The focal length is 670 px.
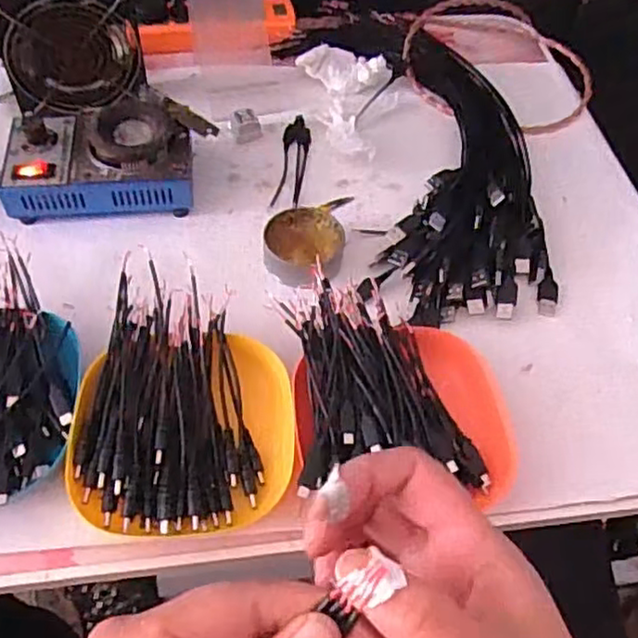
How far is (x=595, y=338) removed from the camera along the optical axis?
0.51m

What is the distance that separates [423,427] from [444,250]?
164 mm

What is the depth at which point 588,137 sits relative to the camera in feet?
2.13

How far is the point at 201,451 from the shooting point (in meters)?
0.42

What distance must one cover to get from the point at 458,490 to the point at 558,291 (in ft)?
1.09

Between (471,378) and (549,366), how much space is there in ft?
0.25

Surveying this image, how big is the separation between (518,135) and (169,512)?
0.46 metres

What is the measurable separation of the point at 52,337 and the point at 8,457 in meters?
0.09

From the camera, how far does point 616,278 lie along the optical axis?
546mm

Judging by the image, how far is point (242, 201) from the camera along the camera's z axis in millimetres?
585

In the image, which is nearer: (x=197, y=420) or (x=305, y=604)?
(x=305, y=604)

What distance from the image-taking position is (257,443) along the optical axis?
1.446ft

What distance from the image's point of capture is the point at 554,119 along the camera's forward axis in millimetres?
660

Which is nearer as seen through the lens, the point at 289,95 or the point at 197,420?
the point at 197,420

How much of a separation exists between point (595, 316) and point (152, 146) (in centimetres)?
38.1

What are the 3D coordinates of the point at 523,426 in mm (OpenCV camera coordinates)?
(143, 75, 468)

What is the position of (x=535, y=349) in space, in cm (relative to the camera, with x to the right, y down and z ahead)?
(16.3, 2.3, 50.5)

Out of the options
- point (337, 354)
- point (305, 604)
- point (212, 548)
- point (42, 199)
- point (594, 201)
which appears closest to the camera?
point (305, 604)

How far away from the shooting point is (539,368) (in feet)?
1.63

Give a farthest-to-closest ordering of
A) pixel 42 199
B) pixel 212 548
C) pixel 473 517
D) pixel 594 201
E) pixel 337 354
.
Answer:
pixel 594 201
pixel 42 199
pixel 337 354
pixel 212 548
pixel 473 517

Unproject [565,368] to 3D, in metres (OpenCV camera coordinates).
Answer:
(0.183, 0.037, 0.498)

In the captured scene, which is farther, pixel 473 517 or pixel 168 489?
pixel 168 489

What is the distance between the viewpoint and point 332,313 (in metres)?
0.45
